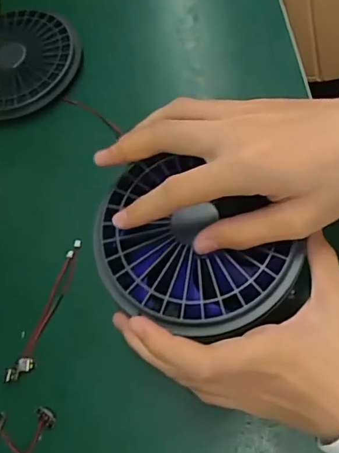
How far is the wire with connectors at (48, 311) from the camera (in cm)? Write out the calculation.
Endpoints: (81, 242), (8, 383)
Real span ≈ 12.4 cm
Apparent span = √((81 - 8)² + (383 - 242)²) = 159 px
Focal length ≈ 460 px
Distance = focal length · real span / apparent span = 460 · 12.4 / 159 = 35.9 cm
